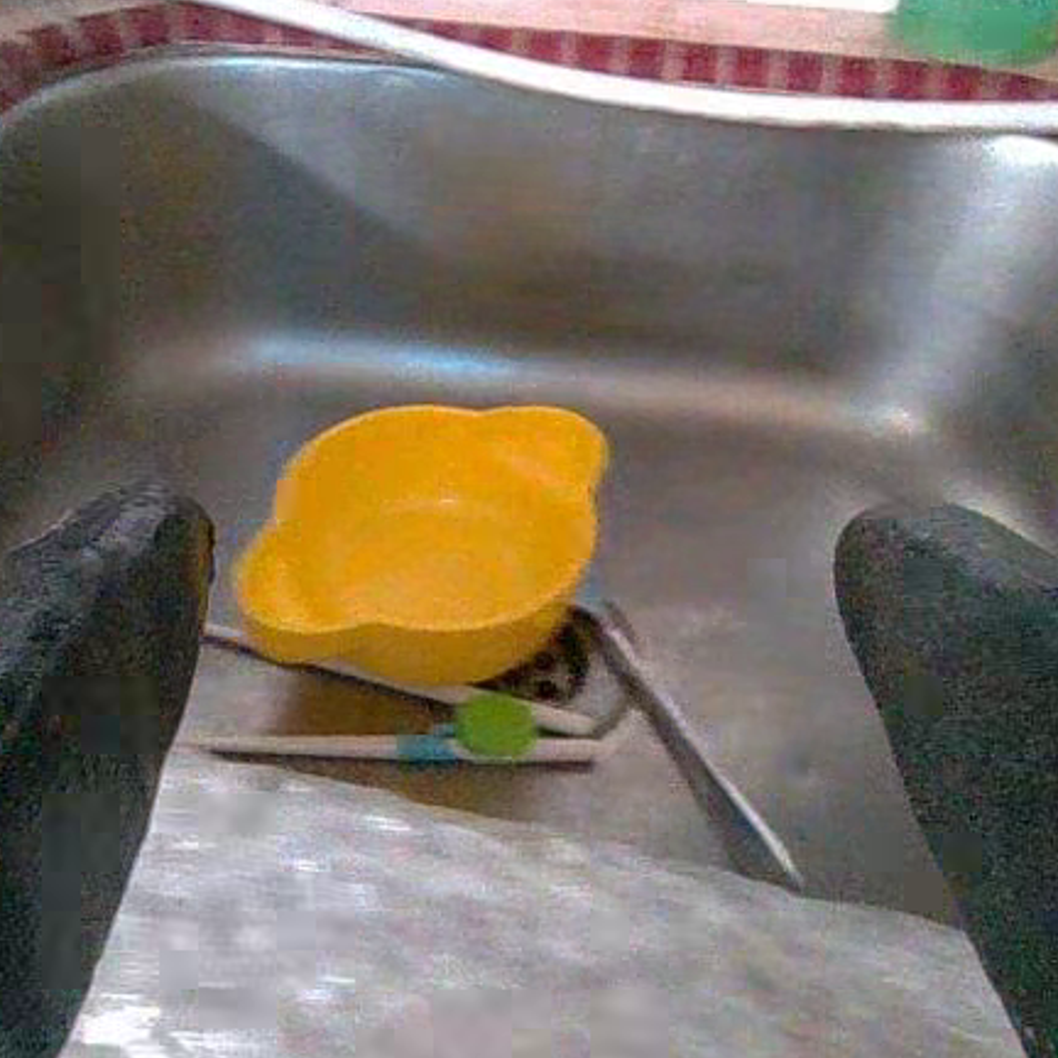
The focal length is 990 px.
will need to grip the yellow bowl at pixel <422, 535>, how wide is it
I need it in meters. 0.10 meters.
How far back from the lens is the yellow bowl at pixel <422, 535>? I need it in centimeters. 35 centimeters.
